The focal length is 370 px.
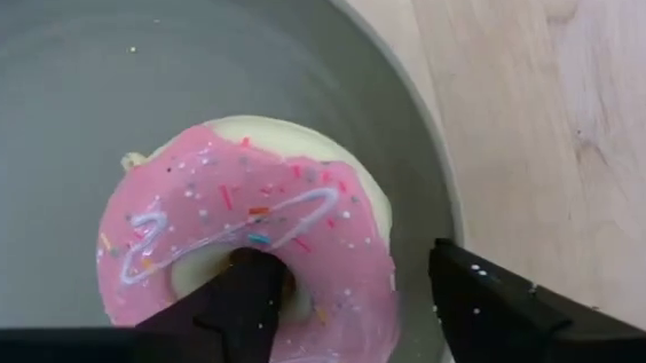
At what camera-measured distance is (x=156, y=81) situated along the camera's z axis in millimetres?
118

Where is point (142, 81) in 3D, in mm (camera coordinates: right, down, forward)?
(-57, -32, 118)

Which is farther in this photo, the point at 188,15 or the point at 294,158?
the point at 188,15

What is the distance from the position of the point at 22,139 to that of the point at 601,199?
0.20 m

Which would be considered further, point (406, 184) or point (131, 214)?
point (406, 184)

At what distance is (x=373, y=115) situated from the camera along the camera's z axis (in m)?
0.12

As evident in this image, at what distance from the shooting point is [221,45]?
0.12m

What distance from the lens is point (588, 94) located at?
134mm

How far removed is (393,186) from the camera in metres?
0.12

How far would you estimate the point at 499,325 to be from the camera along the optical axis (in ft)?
0.23

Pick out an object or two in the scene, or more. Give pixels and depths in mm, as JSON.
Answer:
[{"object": "grey round plate", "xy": [55, 85], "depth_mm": 116}]

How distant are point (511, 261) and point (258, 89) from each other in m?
0.11

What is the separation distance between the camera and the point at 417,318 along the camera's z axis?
0.382ft

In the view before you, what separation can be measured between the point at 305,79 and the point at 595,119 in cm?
10.6

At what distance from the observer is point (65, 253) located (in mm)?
117

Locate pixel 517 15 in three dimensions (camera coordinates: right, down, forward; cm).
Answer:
(6.8, -5.8, 13.2)

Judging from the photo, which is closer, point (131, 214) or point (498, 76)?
point (131, 214)
